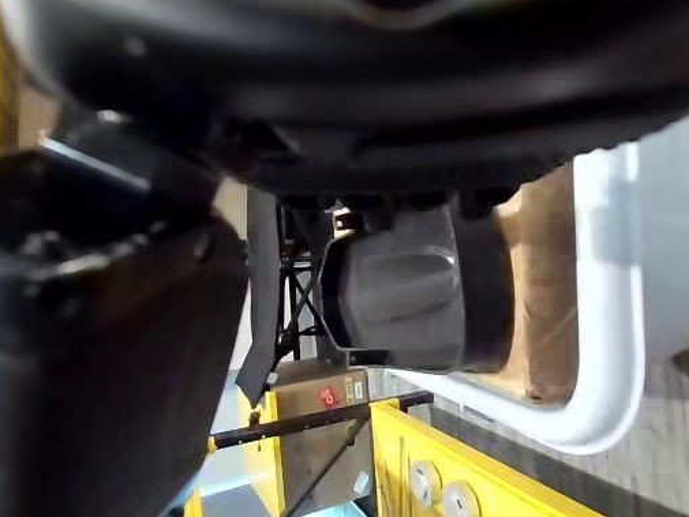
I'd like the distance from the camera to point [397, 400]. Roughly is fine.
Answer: Around 111 centimetres.
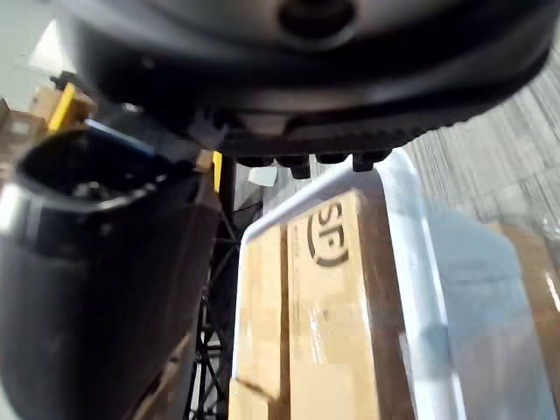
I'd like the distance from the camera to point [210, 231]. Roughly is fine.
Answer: Around 7 centimetres.
